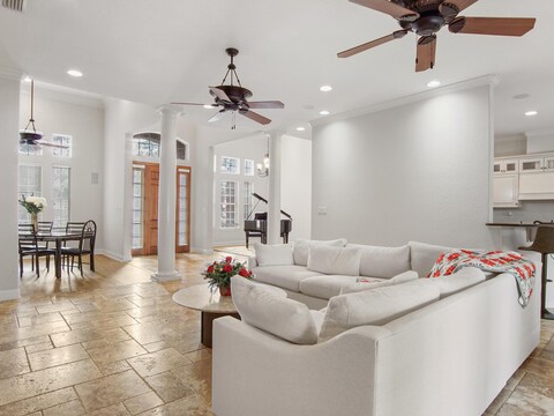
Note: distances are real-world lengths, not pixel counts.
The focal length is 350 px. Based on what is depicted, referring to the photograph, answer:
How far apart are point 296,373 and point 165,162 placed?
202 inches

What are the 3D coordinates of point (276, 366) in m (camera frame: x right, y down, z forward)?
(0.00, 0.72, 1.58)

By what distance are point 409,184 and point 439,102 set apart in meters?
1.20

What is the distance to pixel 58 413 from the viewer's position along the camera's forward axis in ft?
6.85

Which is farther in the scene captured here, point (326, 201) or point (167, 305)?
point (326, 201)

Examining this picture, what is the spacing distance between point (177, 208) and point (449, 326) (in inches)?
329

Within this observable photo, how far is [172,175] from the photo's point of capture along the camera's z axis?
235 inches

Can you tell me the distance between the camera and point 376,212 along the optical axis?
5.51m

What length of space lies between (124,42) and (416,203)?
4.22 m

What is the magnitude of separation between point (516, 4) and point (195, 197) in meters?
7.95

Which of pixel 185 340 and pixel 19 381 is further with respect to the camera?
pixel 185 340

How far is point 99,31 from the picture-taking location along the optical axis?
131 inches

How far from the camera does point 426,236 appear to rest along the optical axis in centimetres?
492

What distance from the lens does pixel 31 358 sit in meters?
2.85

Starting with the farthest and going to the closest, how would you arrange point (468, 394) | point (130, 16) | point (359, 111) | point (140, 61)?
point (359, 111) → point (140, 61) → point (130, 16) → point (468, 394)

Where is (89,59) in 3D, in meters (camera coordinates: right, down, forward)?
(-2.14, -1.69, 3.96)

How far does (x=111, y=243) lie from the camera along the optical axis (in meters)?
8.46

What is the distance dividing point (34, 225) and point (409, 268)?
575 centimetres

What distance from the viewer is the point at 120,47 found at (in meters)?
3.68

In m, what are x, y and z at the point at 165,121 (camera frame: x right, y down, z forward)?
(-1.93, -1.49, 6.00)

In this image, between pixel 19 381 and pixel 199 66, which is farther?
pixel 199 66

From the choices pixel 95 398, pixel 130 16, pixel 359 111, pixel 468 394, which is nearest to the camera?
pixel 468 394

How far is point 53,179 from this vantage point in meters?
8.27
